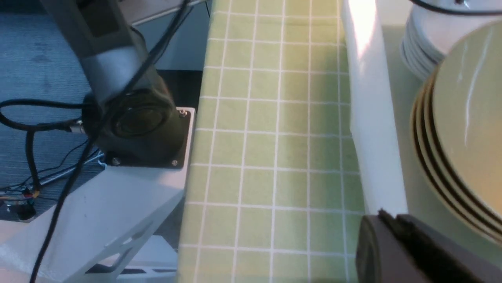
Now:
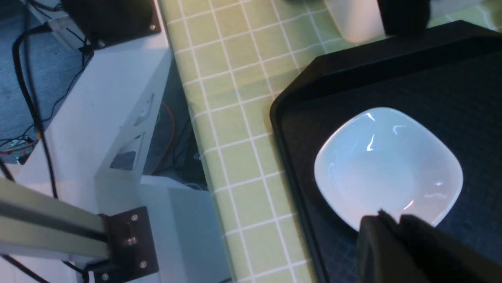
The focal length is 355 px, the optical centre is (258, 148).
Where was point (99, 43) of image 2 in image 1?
[113, 160]
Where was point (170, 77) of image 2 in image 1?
[176, 209]
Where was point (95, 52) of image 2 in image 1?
[107, 166]
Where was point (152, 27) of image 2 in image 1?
[174, 162]
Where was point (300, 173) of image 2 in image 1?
out of view
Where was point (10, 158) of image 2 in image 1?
[1, 205]
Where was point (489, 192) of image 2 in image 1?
out of view
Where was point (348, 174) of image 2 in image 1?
out of view
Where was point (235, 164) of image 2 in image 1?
out of view
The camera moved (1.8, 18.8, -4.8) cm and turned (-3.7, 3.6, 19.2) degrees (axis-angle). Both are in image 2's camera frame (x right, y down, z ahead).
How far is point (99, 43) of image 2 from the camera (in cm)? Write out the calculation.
In image 1: (113, 160)
Lens distortion: small
With the camera's turn undone = (113, 160) rotated by (3.7, -3.6, -19.2) degrees = (96, 189)
Disparity in y = 189 - 43 = 146 px
Pixels from centre = 189 - 148 = 41 px
Depth = (focal length * move down - pixels from centre * move ahead) / disparity = (355 * 18.8 - 41 * (-4.8)) / 146 = (6674 - (-196.8)) / 146 = 6870.8 / 146 = 47.1 cm
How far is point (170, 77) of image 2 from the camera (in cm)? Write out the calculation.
In image 1: (176, 209)
Lens distortion: small
With the camera's turn undone = (176, 209) rotated by (3.7, -3.6, -19.2) degrees = (175, 214)
Disparity in y = 214 - 77 = 137 px
Pixels from centre = 214 - 148 = 66 px
Depth = (focal length * move down - pixels from centre * move ahead) / disparity = (355 * 18.8 - 66 * (-4.8)) / 137 = (6674 - (-316.8)) / 137 = 6990.8 / 137 = 51.0 cm
